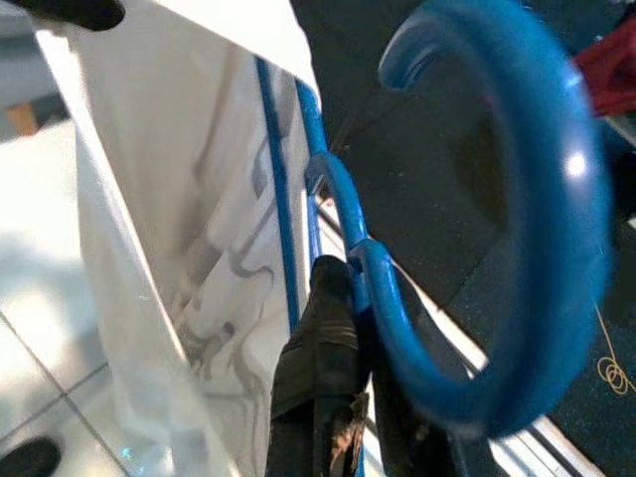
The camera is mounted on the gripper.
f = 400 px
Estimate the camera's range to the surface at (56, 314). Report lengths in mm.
Roughly 656 mm.
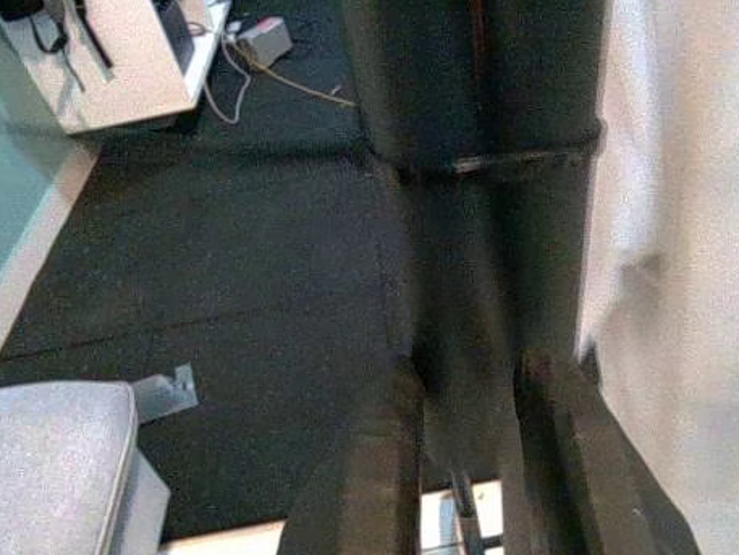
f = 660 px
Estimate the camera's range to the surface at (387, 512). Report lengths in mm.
Roughly 67 mm.
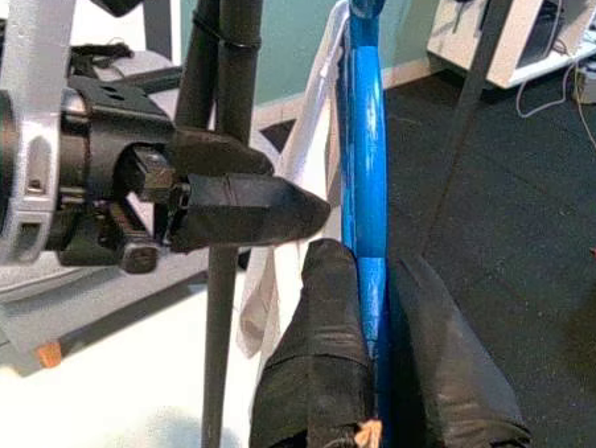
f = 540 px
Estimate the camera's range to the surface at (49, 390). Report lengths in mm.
Roughly 931 mm.
